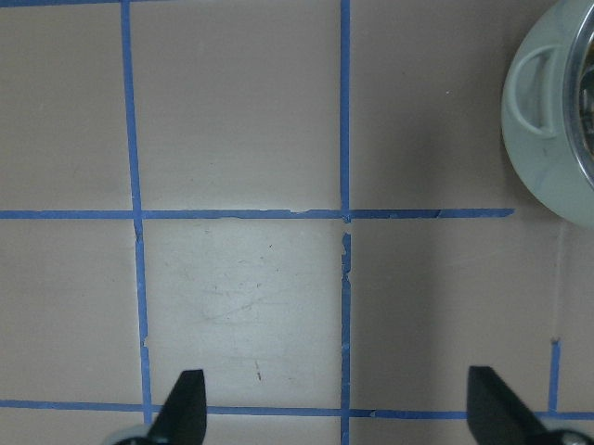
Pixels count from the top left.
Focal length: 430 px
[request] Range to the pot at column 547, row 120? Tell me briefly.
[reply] The pot at column 547, row 120 sits about 13.5 inches away.
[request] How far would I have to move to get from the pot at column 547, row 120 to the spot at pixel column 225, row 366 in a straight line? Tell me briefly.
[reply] Roughly 16.3 inches.
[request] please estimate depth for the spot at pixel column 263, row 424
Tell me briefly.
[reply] It's 20.3 inches away.
